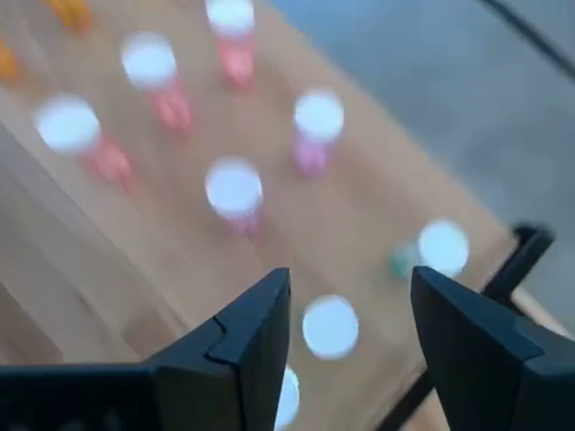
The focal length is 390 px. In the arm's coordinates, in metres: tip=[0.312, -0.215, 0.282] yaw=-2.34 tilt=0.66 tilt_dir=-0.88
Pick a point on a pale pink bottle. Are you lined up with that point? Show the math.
Pale pink bottle: at (149, 60)
Going straight down, the gripper lands at: (328, 304)
Gap right in the picture ≈ -0.097 m
Gap up in the picture ≈ 0.126 m
Picture right, in the arm's axes = (cos(yaw), sin(yaw)) = (cos(-2.34), sin(-2.34)) = (-0.696, -0.718)
Picture up, in the arm's axes = (-sin(yaw), cos(yaw)) = (0.718, -0.696)
Move = gap right * picture right + gap up * picture up = -0.097 * (-0.696, -0.718) + 0.126 * (0.718, -0.696) = (0.158, -0.018) m
Target = tip + move = (0.312, -0.215) + (0.158, -0.018) = (0.470, -0.233) m
Distance to move = sqrt(0.158^2 + (-0.018)^2) = 0.159 m
Lined up (within 0.02 m)? 0.159 >= 0.02, so no
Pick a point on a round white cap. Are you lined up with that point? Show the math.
Round white cap: at (330, 321)
Going straight down, the gripper lands at: (328, 304)
Gap right in the picture ≈ 0.001 m
Gap up in the picture ≈ -0.008 m
Picture right, in the arm's axes = (cos(yaw), sin(yaw)) = (cos(-2.34), sin(-2.34)) = (-0.696, -0.718)
Picture up, in the arm's axes = (-sin(yaw), cos(yaw)) = (0.718, -0.696)
Move = gap right * picture right + gap up * picture up = 0.001 * (-0.696, -0.718) + (-0.008) * (0.718, -0.696) = (-0.006, 0.005) m
Target = tip + move = (0.312, -0.215) + (-0.006, 0.005) = (0.306, -0.210) m
Distance to move = sqrt((-0.006)^2 + 0.005^2) = 0.008 m
Lined up (within 0.02 m)? 0.008 < 0.02, so yes
